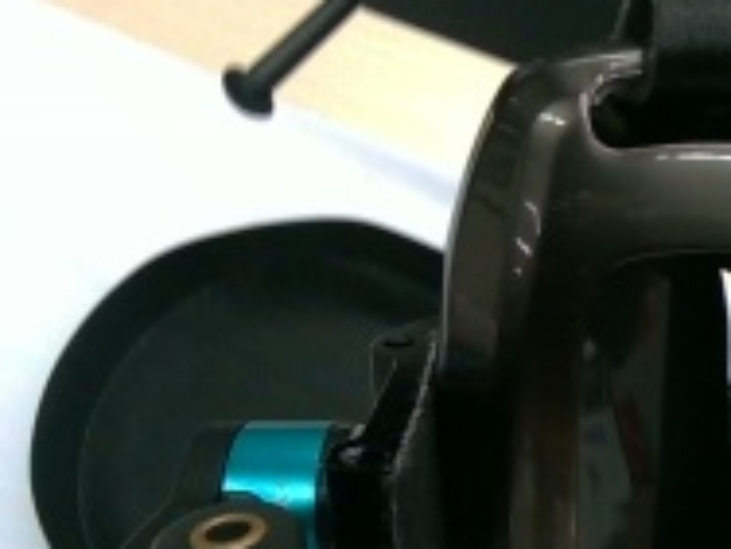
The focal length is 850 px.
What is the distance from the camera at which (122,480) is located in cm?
31.4

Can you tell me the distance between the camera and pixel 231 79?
0.139 metres

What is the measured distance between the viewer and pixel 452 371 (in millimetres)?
83

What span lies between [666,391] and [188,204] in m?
0.314

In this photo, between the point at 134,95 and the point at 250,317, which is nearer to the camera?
the point at 250,317

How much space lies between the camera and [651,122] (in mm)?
77

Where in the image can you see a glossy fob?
[651, 410]

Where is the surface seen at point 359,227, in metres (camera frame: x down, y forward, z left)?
(-0.017, 0.321, 0.001)

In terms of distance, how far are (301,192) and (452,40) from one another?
0.699 feet

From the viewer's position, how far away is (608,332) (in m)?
0.083

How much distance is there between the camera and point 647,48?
0.250 feet

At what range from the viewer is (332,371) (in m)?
0.323

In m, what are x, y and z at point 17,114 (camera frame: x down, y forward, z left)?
(-0.069, 0.419, 0.149)

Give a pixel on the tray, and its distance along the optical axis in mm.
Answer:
(208, 352), 335 mm

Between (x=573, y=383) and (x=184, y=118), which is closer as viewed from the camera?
(x=573, y=383)

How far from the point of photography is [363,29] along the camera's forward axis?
0.448m

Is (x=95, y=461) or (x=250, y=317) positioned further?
(x=250, y=317)

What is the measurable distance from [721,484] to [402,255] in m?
0.241

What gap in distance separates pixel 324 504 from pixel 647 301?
0.037 metres
